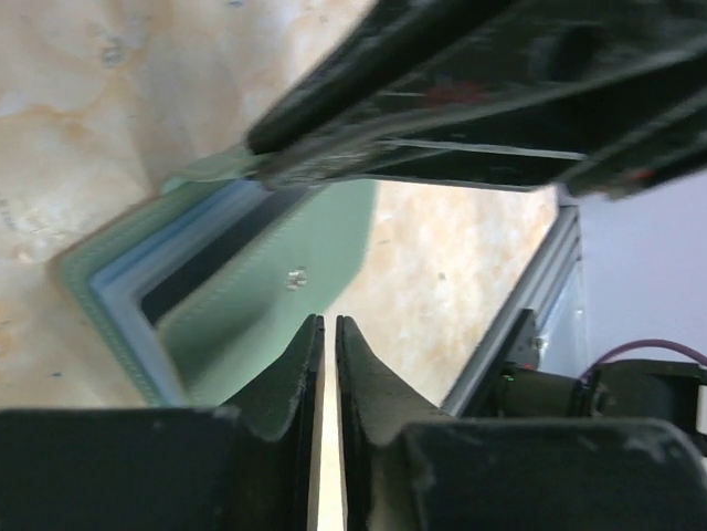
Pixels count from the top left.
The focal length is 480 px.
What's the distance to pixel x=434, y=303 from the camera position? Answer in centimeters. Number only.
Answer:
32.8
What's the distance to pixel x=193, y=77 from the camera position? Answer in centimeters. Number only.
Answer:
16.7
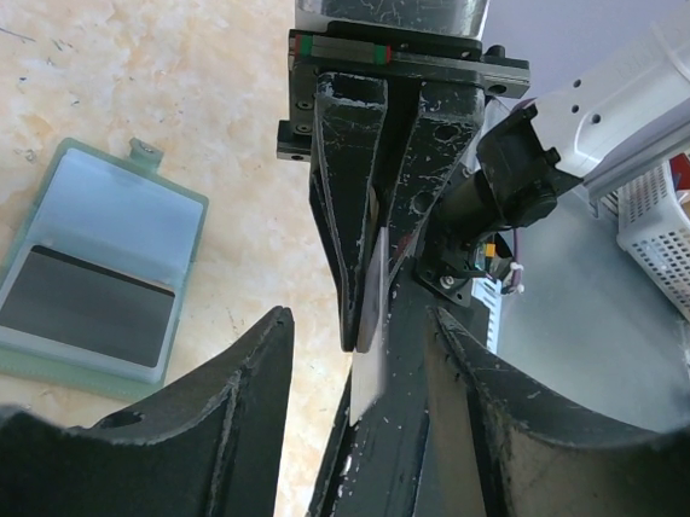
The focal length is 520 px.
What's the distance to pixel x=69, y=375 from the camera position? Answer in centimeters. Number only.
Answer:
28.8
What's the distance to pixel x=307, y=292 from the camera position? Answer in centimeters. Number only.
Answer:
41.6
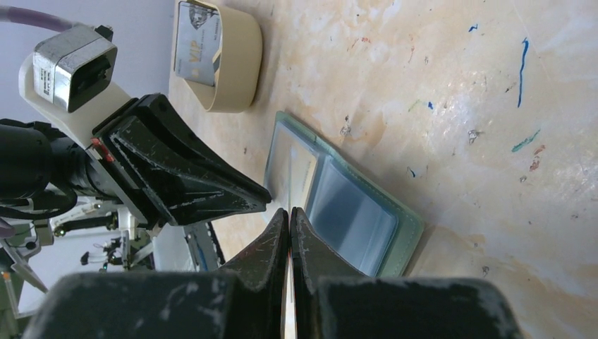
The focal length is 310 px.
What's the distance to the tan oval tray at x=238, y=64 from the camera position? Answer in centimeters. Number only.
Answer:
27.9
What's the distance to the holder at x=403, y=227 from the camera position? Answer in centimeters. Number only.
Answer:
15.3
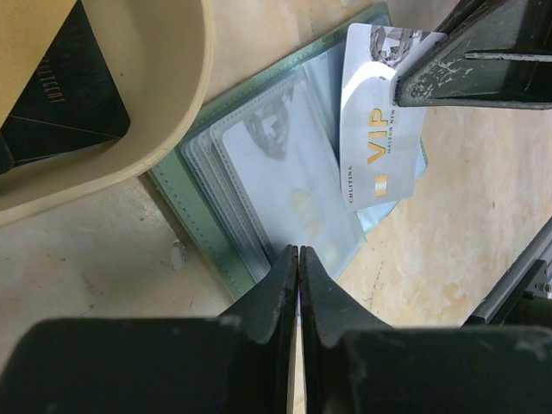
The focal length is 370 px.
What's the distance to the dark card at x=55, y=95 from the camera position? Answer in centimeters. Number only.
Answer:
9.8
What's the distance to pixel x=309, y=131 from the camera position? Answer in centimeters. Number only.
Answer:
15.9
